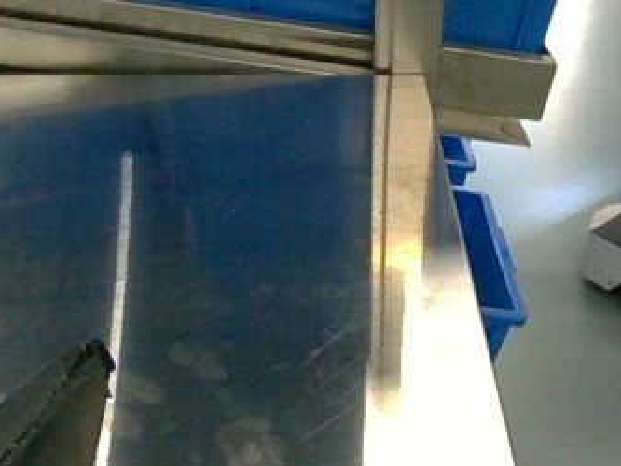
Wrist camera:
(1) The point at (461, 317) — depth? Report lengths in millimetres.
Solution: The camera is 429 millimetres from the point at (461, 317).
(2) Looking at this photo, what's the depth of the point at (88, 23)? Report lengths in millimetres.
Solution: Roughly 775 millimetres from the viewpoint.
(3) Calculate the distance from the point at (88, 23) to the point at (457, 15). Report lengths in millimetres.
Solution: Around 388 millimetres, point to point.
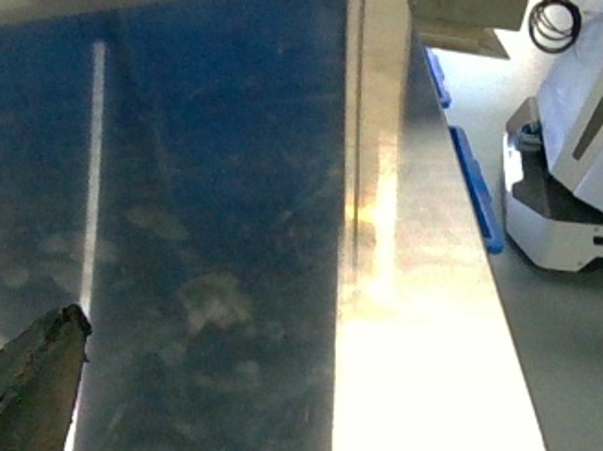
(4) The point at (80, 411) — depth? Report lengths in millimetres.
Solution: The camera is 270 millimetres from the point at (80, 411).
(5) Looking at this photo, what's the depth of the point at (406, 420)? Report lengths in millimetres.
Solution: Roughly 266 millimetres from the viewpoint.
(6) Calculate the distance from the point at (465, 416) to the point at (589, 262). Report lengths in millimetres.
Solution: Around 1442 millimetres, point to point.
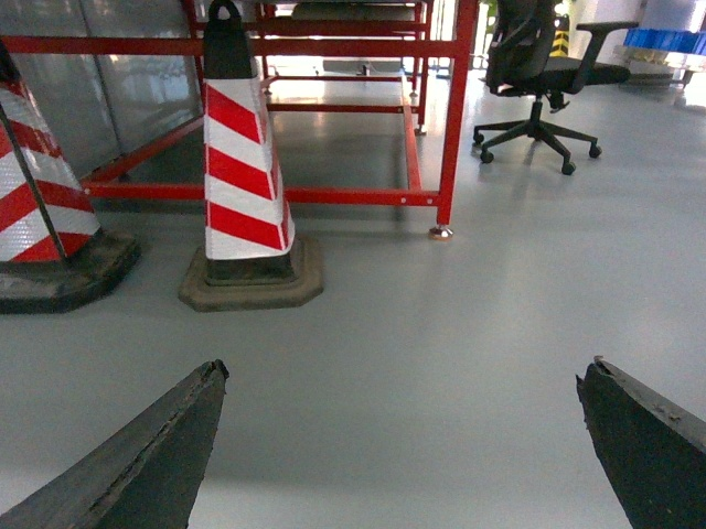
(7) The point at (269, 211) — depth? Report lengths in millimetres.
Solution: The camera is 1074 millimetres from the point at (269, 211).
(8) Looking at this photo, what's the depth of the point at (560, 96)? Report lengths in millimetres.
Solution: Roughly 2086 millimetres from the viewpoint.
(9) Calculate the distance from the point at (269, 211) to the point at (560, 96). Report lengths in millimetres.
Solution: Around 1697 millimetres, point to point.
